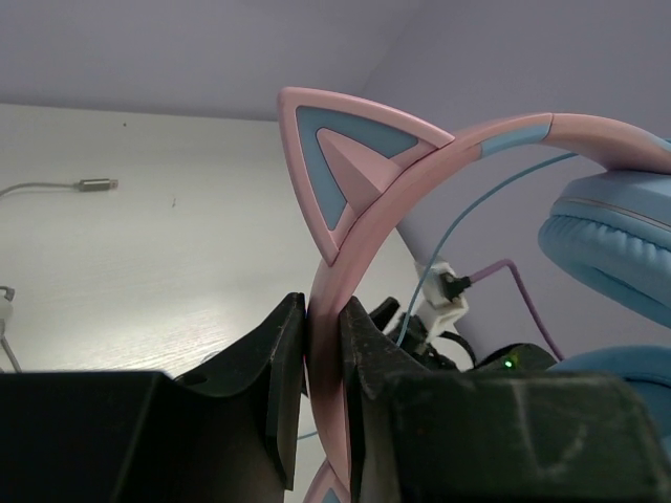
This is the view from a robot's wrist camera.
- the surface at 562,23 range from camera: 61.5 cm.
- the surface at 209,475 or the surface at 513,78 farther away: The surface at 513,78.
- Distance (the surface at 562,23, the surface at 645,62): 13.4 cm.
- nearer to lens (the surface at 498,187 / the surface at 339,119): The surface at 339,119.
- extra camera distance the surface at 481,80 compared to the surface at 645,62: 16.9 cm.
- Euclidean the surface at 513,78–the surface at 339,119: 68.5 cm.
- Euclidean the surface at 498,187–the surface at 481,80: 19.2 cm.
